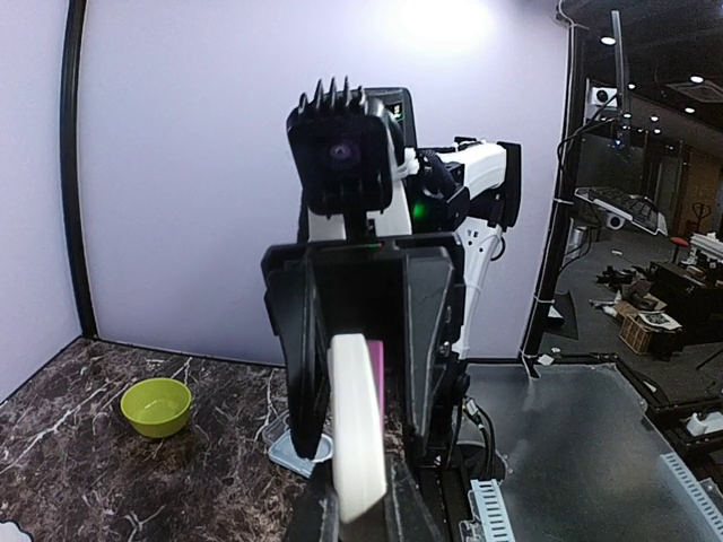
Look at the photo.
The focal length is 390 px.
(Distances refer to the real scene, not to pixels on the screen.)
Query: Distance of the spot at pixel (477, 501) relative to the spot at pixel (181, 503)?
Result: about 38.3 cm
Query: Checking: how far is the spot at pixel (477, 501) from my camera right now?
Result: about 43.4 cm
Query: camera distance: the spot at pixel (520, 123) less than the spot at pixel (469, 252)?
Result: nope
